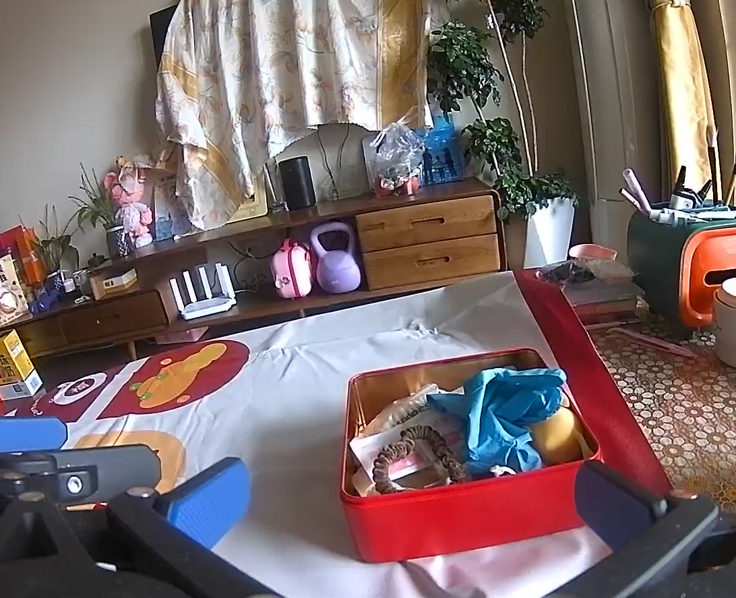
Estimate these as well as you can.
> Which object, the tin at column 472, row 510 or point column 569, row 100, has more distance to the camera?
point column 569, row 100
> How far from the camera would you say point column 635, row 181 is?
53 cm
> From this vantage point, how far off is point column 699, row 103?
130 cm
> How much distance separates the camera from point column 451, row 107?
177 cm
> Estimate depth: point column 290, row 578.
33 cm
> What's the z-distance of point column 50, row 64 from the camera?
192 cm
